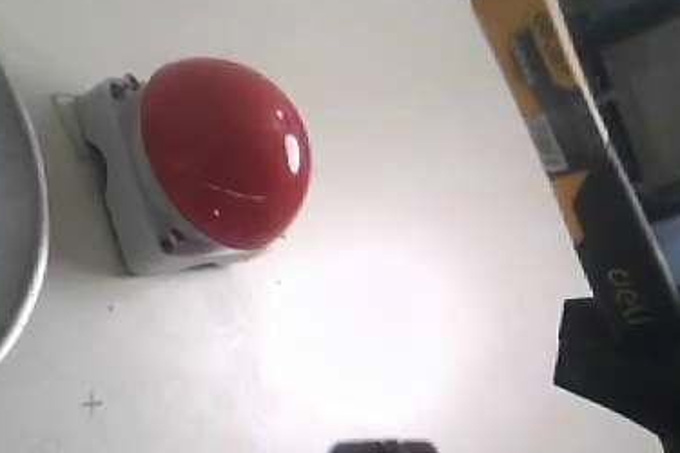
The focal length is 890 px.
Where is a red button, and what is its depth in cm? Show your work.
Position in the image: (227, 145)
Endpoints: (170, 66), (286, 228)
Size in pixels = √((286 - 170)² + (228 - 66)²) = 199 px
Physical size ≈ 8.5 cm
Distance = focal length · physical size / size in pixels = 890 · 8.5 / 199 = 38.0 cm
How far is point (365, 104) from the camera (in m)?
0.623
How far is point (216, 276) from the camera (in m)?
0.437
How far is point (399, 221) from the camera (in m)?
0.611
